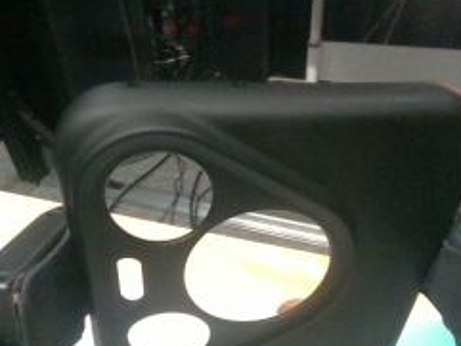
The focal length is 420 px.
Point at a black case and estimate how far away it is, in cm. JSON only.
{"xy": [356, 155], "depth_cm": 7.1}
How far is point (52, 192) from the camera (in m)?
1.586
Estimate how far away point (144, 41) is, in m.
1.391
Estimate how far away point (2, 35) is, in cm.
132.5
